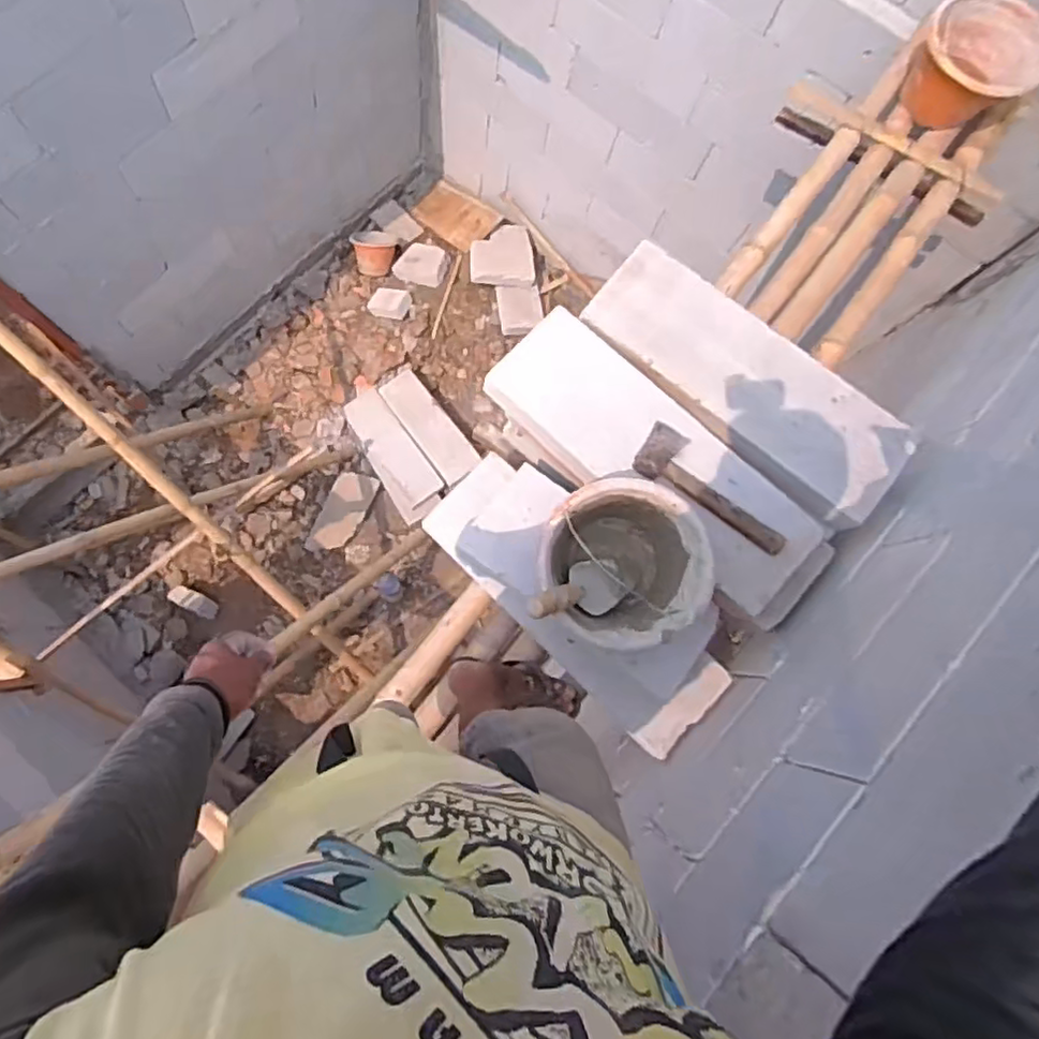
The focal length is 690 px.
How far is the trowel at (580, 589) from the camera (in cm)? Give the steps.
Endpoints: (537, 618), (600, 562)
True span ≈ 13.1 cm
Span in pixels = √((600 - 537)² + (618 - 562)²) = 84 px
Distance from the camera = focal length · true span / span in pixels = 690 · 13.1 / 84 = 107.6 cm
